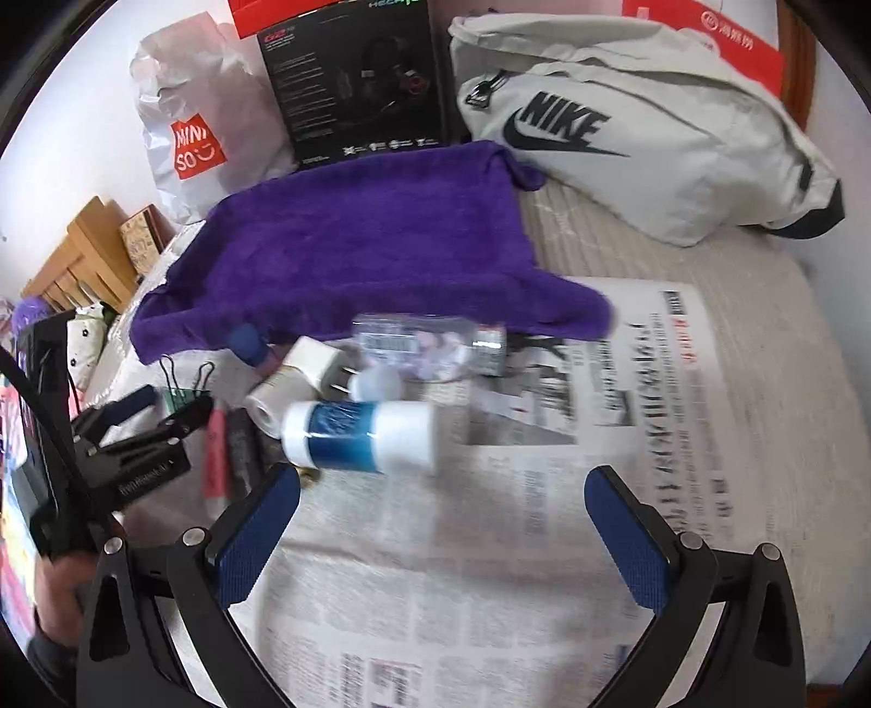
With an aperture of 0.8 in, is the gripper wide enough for the bottle at <430, 347>?
Options: No | Yes
No
Quick one: in the image, is the purple towel at <422, 232> right of the clutter at <216, 139> or left of it?
Options: left | right
right
Which way along the image's horizontal axis does the bottle at <430, 347> need to go to meet the clutter at <216, 139>? Reply with left or right.
Options: left | right
left
